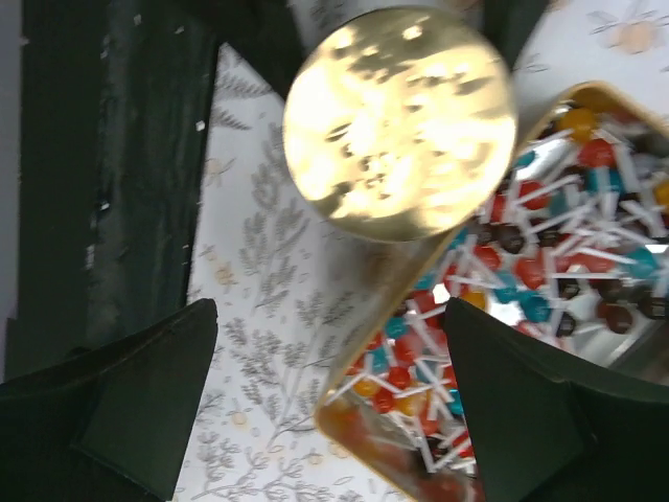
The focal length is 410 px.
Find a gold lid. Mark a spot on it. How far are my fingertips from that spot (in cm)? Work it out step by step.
Where the fingertips would meet: pixel (331, 308), depth: about 14.9 cm
Gold lid: pixel (400, 124), depth: about 14.4 cm
Forward = object depth - fingertip depth = 14.4 - 14.9 = -0.5 cm
Right of the fingertips: about 2.5 cm
Down from the fingertips: about -6.5 cm
Distance = sqrt(forward^2 + right^2 + down^2) = sqrt((-0.5)^2 + 2.5^2 + (-6.5)^2) = 7.0 cm
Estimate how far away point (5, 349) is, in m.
0.291
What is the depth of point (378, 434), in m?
0.231
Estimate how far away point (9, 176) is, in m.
0.258
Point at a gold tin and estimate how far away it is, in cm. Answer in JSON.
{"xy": [340, 418], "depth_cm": 22.9}
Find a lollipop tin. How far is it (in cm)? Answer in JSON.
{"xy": [558, 256], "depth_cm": 19.1}
